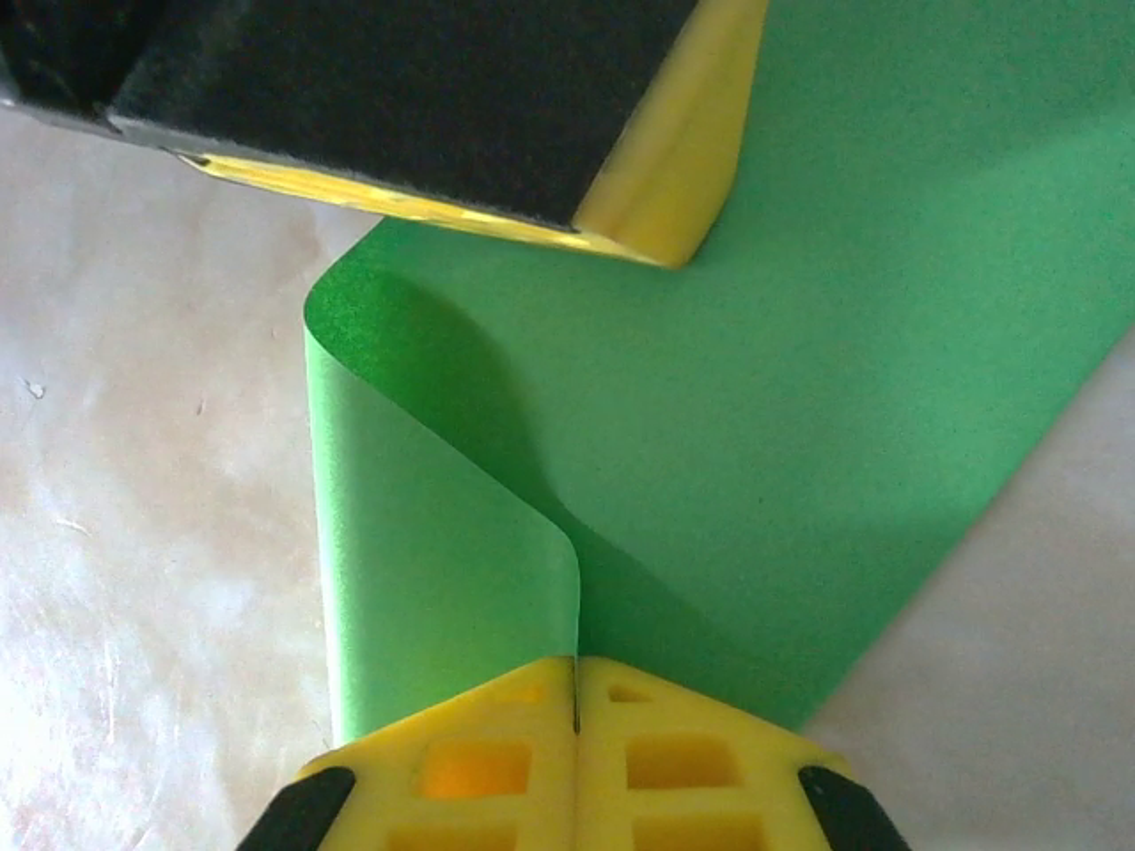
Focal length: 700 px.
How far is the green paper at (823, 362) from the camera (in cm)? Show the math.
Physical size ≈ 11.4 cm
Edges: (313, 371), (1101, 358)
Size in pixels = √((1101 − 313)² + (371 − 358)²) = 788 px
Distance from the camera = focal length × physical size / size in pixels = 700 × 11.4 / 788 = 10.1 cm
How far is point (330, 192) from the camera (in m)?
0.074
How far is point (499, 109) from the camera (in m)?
0.058
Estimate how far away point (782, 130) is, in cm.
9.7
